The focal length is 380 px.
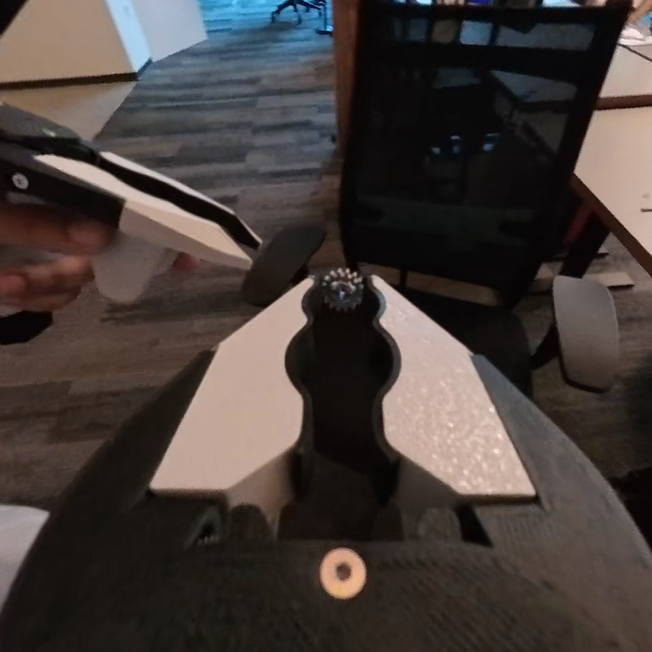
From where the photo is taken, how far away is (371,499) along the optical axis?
1.131 m

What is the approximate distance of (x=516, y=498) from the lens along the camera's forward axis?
0.206ft

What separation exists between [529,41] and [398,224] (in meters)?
0.396

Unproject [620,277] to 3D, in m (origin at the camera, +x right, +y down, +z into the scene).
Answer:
(1.279, -0.218, 1.559)

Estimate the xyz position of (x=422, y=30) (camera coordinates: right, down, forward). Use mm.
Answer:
(173, -525, 638)

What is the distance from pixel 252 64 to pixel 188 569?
466.4cm

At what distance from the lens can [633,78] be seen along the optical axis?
1.171m

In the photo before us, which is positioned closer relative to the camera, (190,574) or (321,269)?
(190,574)

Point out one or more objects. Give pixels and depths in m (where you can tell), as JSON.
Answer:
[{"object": "black mesh office chair", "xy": [460, 153]}, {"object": "table", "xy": [641, 173], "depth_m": 0.876}, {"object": "small grey toothed Lego gear", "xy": [342, 294], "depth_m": 0.148}]

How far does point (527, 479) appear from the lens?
0.065 meters

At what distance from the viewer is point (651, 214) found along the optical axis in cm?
77.8

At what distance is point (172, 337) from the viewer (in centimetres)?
159.2

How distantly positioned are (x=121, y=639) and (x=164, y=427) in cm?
3.5

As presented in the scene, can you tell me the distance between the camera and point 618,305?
149.8 cm

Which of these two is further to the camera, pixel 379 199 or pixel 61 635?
pixel 379 199

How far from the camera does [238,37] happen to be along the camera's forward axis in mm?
4392

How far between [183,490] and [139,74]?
4.836 metres

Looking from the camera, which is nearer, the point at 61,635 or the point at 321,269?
the point at 61,635
